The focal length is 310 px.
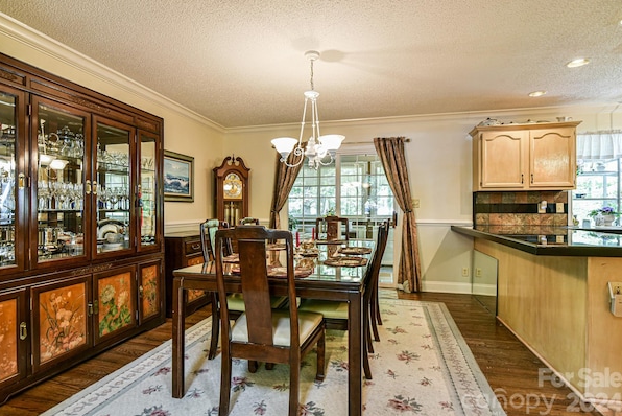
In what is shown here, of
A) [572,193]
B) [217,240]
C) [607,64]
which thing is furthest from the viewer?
[572,193]

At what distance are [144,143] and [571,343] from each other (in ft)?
12.4

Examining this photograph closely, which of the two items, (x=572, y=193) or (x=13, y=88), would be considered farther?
(x=572, y=193)

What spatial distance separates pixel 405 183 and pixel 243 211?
8.12 feet

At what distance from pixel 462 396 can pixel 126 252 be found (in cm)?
281

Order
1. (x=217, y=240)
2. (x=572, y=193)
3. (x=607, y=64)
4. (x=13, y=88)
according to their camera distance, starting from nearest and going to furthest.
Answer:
1. (x=217, y=240)
2. (x=13, y=88)
3. (x=607, y=64)
4. (x=572, y=193)

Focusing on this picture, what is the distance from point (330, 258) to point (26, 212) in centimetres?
204

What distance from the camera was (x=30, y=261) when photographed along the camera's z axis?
6.74ft

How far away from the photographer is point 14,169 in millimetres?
1999

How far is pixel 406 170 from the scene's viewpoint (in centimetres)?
442

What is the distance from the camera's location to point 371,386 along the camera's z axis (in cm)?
205

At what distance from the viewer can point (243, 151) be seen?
16.8 ft

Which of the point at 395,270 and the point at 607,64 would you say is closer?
the point at 607,64

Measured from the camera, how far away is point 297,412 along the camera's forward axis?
1.63 metres

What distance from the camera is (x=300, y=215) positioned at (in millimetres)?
4986

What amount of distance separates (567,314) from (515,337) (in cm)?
86

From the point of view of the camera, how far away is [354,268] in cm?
200

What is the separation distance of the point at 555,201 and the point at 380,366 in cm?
345

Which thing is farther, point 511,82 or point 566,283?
point 511,82

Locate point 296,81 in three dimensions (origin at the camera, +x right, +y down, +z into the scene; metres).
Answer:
(-0.14, -1.30, 3.20)

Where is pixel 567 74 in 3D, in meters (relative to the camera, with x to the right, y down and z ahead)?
(2.49, -1.29, 3.03)

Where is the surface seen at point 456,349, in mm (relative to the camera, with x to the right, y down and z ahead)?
(1194, 1159, 2570)

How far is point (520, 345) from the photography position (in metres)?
2.65
